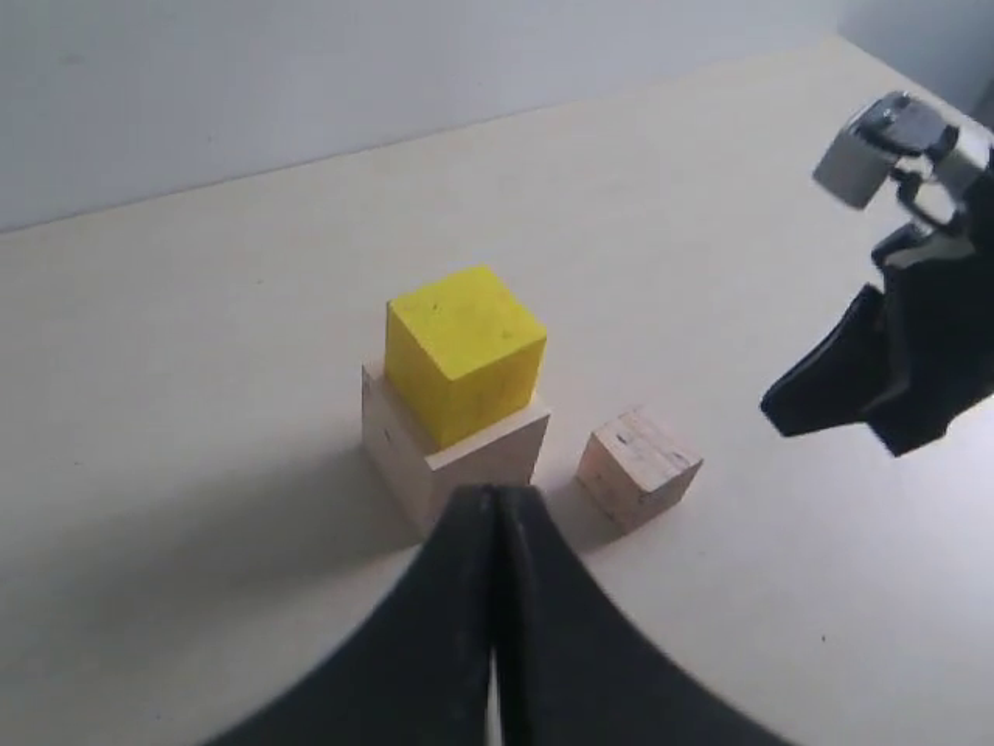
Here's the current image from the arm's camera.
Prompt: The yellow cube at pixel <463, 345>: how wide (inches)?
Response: 3.4

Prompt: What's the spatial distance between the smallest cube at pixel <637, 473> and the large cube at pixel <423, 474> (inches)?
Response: 5.0

